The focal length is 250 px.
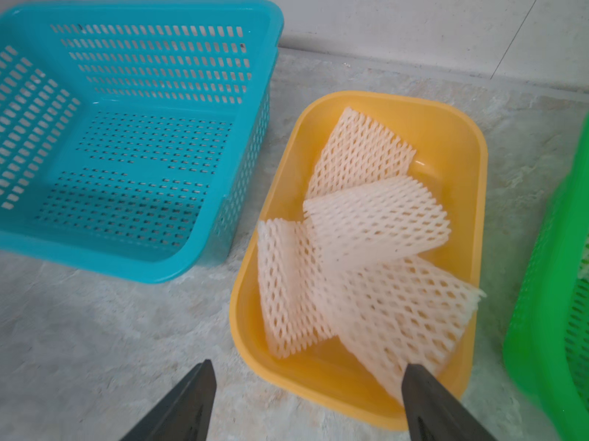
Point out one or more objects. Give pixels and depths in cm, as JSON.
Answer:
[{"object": "yellow bin", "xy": [385, 98], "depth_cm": 23.5}]

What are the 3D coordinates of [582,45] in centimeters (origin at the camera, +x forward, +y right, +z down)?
(26.8, 31.9, -18.1)

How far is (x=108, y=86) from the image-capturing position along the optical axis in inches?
14.61

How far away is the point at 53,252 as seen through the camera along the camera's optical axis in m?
0.178

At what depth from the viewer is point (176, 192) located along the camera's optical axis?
314 mm

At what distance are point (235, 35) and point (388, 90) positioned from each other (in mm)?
193

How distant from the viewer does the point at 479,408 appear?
183 millimetres

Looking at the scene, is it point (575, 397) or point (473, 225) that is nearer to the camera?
point (575, 397)

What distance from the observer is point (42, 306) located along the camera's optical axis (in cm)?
28.4

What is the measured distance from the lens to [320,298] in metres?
0.199

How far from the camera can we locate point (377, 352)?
16.2 centimetres

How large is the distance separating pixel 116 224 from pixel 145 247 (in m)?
0.054

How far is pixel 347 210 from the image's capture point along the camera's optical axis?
0.196 metres

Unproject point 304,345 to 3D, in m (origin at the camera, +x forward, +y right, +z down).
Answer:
(0.195, 0.008, 0.094)

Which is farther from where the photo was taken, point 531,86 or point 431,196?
point 531,86

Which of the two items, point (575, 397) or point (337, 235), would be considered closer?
point (575, 397)

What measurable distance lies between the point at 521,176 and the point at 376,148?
15.8 centimetres

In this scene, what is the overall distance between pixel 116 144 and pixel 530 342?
1.533 feet
